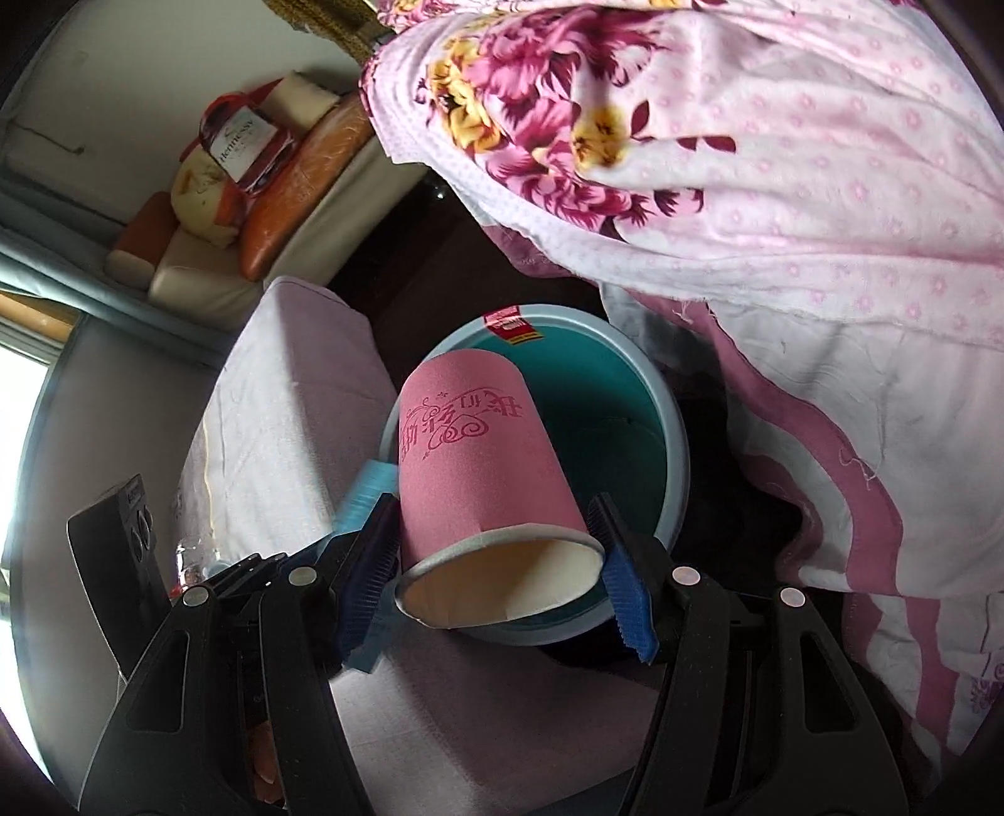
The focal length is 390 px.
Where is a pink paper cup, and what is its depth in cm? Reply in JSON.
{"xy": [496, 542], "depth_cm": 8.2}
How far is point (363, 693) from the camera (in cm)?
19.5
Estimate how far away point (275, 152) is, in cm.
91.6
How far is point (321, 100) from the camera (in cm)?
93.4
